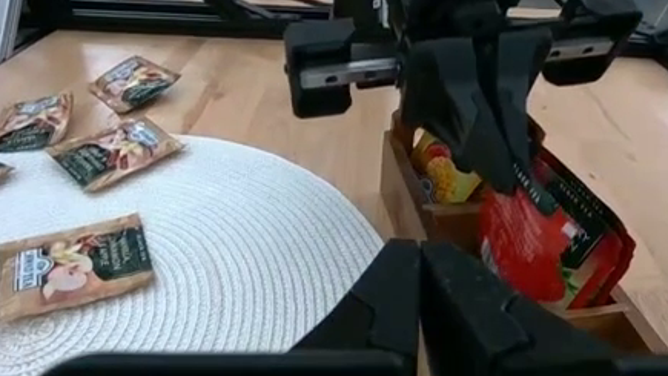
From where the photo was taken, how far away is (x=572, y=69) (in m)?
0.277

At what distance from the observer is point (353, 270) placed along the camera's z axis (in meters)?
0.287

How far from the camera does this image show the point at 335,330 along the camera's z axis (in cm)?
6.4

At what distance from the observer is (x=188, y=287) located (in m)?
0.278

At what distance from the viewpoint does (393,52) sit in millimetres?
251

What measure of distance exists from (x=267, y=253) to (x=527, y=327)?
0.802 feet

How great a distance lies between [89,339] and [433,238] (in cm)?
17.4

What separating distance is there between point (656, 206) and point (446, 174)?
0.173 meters

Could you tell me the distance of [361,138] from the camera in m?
0.405

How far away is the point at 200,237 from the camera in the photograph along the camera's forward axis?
12.24 inches

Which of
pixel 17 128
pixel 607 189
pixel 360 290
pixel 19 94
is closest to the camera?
pixel 360 290

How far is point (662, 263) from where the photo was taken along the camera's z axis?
0.290 meters

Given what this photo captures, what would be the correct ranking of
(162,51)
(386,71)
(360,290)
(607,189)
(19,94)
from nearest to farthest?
(360,290), (386,71), (607,189), (19,94), (162,51)

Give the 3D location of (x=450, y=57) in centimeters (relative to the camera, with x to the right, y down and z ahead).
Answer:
(5.5, -6.1, 22.6)

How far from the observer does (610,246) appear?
196 mm

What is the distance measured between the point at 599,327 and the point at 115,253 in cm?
25.4

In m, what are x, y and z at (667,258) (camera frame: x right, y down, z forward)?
(0.206, 0.044, 0.292)

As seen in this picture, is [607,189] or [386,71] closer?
[386,71]

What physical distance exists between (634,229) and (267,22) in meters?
0.438

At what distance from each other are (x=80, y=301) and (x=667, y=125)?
477mm

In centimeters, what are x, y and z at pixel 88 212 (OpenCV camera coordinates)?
(-15.7, 1.5, 33.1)

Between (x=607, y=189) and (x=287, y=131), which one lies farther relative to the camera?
(x=287, y=131)

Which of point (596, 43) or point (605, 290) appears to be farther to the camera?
point (596, 43)
